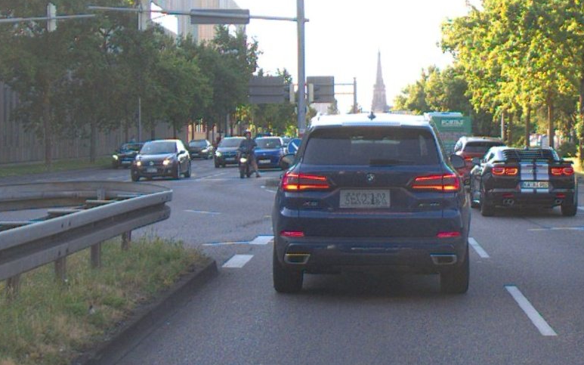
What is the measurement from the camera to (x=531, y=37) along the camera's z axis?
179ft

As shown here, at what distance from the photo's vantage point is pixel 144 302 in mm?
10681

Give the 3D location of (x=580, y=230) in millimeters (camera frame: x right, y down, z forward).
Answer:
(4847, 780, 20222)

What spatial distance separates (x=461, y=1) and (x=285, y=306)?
52277 millimetres

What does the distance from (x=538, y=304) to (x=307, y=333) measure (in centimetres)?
268

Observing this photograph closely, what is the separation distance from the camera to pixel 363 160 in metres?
11.2

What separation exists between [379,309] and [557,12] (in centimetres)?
4076

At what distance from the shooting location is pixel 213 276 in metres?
13.5

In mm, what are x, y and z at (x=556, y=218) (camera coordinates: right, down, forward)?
(5107, 679, 23300)

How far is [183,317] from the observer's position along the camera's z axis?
36.2 ft

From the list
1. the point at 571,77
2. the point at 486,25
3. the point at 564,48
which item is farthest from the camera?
the point at 486,25

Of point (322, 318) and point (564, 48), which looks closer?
point (322, 318)

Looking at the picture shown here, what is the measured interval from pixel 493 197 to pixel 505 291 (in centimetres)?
1059

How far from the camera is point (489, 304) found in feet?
38.1

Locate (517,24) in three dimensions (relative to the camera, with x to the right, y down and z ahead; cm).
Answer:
(971, -651, 5198)

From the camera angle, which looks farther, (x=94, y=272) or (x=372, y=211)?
(x=94, y=272)

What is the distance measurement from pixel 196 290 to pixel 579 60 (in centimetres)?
4242

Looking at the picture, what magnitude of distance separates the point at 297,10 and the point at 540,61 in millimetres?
18914

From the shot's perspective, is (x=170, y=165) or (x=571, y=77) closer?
(x=170, y=165)

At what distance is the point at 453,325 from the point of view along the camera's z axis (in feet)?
34.6

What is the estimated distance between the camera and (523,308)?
11.3 meters

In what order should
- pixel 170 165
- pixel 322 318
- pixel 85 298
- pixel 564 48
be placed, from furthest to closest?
1. pixel 564 48
2. pixel 170 165
3. pixel 322 318
4. pixel 85 298

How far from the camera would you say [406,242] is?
11.1 metres
